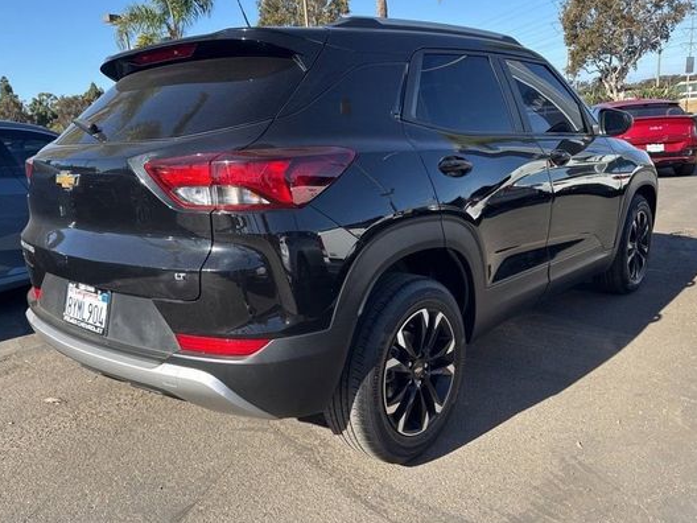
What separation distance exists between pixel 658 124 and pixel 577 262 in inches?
373

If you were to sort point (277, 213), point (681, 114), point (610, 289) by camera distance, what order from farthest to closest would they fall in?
1. point (681, 114)
2. point (610, 289)
3. point (277, 213)

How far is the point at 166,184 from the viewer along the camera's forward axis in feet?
7.00

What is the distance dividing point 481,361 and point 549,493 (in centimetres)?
129

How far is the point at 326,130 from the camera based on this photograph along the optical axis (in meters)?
2.27

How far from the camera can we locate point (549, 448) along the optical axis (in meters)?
2.79

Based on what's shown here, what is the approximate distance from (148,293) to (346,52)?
1.24 metres

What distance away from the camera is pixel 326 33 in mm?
2516

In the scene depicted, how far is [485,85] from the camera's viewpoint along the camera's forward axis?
322cm

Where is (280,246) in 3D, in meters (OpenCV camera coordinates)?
(-0.23, -0.05, 2.06)

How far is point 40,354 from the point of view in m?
3.97

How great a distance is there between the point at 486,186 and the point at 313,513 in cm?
164

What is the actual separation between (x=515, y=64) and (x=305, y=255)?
83.6 inches

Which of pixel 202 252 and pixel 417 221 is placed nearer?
pixel 202 252

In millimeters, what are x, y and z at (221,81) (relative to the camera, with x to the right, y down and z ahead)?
(-508, -718, 2437)

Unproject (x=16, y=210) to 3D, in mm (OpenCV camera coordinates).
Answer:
(-2481, -380, 4579)

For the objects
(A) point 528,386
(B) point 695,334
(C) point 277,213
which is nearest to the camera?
(C) point 277,213

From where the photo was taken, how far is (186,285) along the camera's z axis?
2.12 m

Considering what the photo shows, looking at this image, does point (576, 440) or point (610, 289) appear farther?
point (610, 289)

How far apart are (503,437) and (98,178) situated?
2113 mm

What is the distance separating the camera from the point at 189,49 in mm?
2549

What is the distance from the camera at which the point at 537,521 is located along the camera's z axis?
231 cm

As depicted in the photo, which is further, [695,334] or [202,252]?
[695,334]
